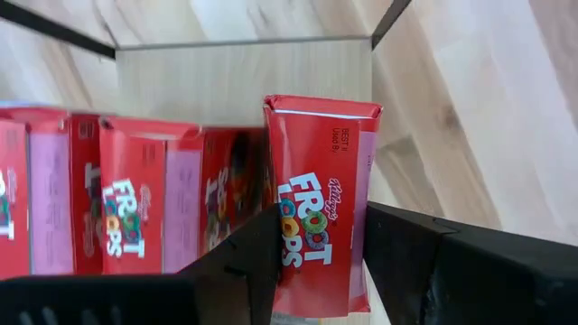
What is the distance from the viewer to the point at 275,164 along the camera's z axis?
0.299 feet

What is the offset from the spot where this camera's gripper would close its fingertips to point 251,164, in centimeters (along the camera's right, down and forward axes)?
(-3.4, -1.9, 6.3)

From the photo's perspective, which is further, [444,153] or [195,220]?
[444,153]

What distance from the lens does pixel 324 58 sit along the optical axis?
21.2 cm

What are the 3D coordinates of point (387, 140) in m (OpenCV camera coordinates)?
(0.086, -0.023, 0.263)

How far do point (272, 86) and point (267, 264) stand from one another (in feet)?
0.535

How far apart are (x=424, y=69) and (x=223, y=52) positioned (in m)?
0.170

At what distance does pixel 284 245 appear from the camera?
0.305 feet

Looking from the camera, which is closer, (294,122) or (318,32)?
(294,122)

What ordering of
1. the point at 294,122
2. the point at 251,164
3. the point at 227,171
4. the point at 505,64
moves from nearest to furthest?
the point at 294,122 → the point at 227,171 → the point at 251,164 → the point at 505,64

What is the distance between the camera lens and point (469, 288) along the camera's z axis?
0.156ft

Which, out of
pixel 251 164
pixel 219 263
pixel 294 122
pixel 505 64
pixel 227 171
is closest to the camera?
pixel 219 263

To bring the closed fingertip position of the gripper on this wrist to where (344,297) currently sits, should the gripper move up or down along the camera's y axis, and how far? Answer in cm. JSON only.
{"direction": "down", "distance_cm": 2.5}

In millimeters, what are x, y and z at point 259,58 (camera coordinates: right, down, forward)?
(-24, -79, 216)

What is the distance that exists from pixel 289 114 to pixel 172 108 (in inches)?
6.52

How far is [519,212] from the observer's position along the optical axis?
0.857ft

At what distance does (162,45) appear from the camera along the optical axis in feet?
0.884

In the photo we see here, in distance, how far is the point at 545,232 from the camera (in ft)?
0.858

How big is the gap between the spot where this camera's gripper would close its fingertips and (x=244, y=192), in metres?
0.065

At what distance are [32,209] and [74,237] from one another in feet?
0.056

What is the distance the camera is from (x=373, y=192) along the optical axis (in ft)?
0.887

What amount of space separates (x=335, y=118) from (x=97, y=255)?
4.45 inches

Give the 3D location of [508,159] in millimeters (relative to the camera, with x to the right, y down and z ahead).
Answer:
(192, -5, 257)

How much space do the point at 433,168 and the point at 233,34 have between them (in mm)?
216

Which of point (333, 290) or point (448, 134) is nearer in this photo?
point (333, 290)

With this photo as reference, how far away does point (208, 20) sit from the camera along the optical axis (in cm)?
26.2

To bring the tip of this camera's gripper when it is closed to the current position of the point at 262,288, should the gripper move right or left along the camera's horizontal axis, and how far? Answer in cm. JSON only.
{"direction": "left", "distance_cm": 1.7}
